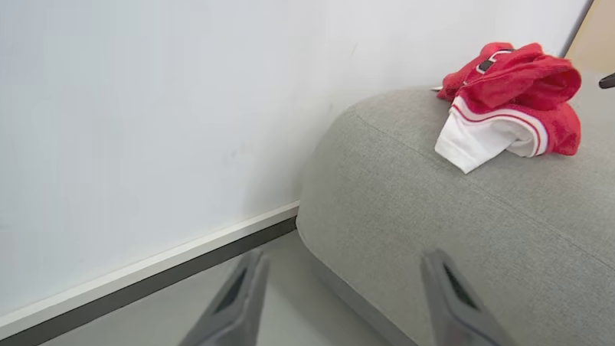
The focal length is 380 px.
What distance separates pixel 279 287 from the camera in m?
0.648

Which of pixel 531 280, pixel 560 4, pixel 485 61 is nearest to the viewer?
pixel 531 280

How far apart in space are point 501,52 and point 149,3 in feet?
1.228

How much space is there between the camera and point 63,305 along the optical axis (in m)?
0.485

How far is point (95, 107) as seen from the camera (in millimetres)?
423

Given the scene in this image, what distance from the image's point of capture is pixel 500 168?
0.403m

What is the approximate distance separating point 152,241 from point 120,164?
0.459 ft

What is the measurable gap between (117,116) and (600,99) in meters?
0.777

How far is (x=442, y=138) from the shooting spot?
1.367ft

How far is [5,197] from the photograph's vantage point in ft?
1.310

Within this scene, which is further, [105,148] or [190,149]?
[190,149]

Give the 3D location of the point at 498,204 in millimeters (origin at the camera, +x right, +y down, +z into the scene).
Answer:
(202, 32, 379)

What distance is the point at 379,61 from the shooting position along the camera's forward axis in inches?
28.32

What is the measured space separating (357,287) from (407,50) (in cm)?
48.9

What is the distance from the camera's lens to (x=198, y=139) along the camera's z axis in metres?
0.531

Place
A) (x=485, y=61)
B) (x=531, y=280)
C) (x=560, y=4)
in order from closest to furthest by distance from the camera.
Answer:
1. (x=531, y=280)
2. (x=485, y=61)
3. (x=560, y=4)

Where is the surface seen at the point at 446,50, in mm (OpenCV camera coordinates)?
(314, -274, 859)

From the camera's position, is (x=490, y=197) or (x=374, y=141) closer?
(x=490, y=197)

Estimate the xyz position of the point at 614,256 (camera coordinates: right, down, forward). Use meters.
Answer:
(0.291, 0.076, 0.318)

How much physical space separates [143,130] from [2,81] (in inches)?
5.56

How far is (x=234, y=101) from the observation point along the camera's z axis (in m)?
0.543

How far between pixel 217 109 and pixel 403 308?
1.196 ft

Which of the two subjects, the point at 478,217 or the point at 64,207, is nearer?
the point at 478,217
